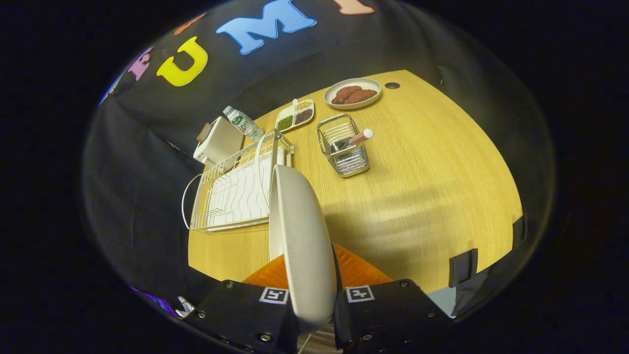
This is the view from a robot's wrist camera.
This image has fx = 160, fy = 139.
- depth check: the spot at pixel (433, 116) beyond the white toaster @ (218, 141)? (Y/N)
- N.
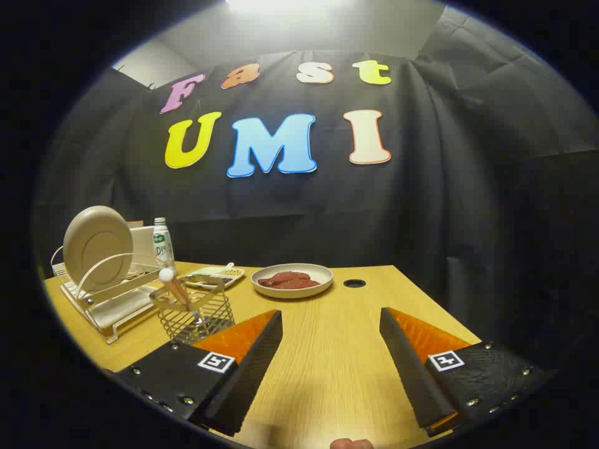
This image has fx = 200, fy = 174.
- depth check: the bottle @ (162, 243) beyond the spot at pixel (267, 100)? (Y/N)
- N.
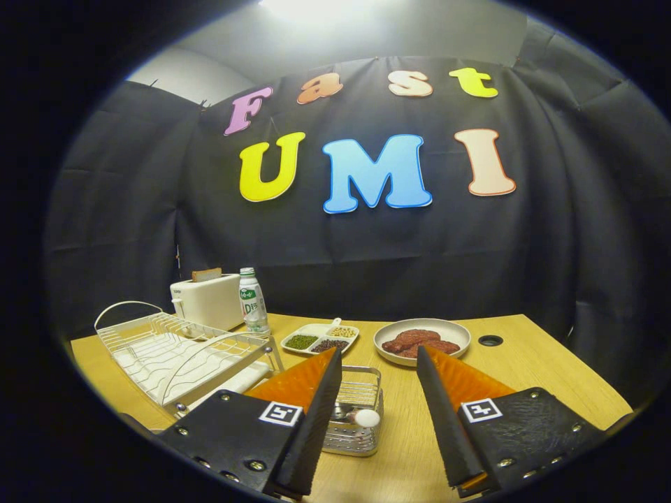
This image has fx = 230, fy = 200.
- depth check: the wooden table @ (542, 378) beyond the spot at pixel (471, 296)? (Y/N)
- N.
